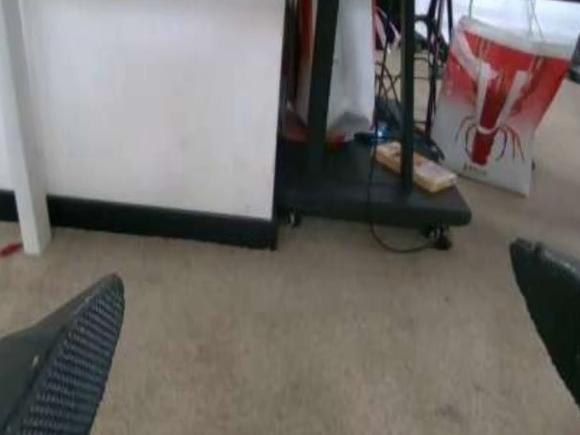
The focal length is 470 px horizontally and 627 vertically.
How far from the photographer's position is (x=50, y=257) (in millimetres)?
820

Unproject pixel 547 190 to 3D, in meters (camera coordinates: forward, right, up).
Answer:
(1.378, 0.749, 0.058)

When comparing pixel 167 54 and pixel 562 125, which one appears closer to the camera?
pixel 167 54

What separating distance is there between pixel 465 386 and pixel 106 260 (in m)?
0.621

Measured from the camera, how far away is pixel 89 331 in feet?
0.320

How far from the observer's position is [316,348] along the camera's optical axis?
2.375ft

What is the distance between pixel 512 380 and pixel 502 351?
57mm

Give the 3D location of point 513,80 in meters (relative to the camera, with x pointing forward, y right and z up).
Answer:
(1.228, 0.576, 0.263)

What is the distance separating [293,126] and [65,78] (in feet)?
1.696

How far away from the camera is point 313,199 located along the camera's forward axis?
37.97 inches

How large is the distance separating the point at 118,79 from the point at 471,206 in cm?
87.2

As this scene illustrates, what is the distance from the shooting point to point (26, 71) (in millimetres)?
748

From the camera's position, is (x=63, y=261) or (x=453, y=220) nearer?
(x=63, y=261)

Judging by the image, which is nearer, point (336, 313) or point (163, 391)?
point (163, 391)

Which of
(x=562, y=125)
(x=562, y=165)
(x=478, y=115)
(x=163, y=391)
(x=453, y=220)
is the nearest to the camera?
(x=163, y=391)

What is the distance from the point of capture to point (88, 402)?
9.8 centimetres

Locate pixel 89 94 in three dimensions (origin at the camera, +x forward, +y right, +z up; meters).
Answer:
(0.823, -0.352, 0.162)

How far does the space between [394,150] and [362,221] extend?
19.1cm

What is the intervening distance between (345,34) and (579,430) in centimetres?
68.8

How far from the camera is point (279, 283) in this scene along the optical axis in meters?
0.846

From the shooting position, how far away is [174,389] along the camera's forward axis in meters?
0.628

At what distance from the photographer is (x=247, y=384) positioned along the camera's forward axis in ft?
2.143

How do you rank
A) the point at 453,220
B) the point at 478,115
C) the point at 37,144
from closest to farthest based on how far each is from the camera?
the point at 37,144, the point at 453,220, the point at 478,115
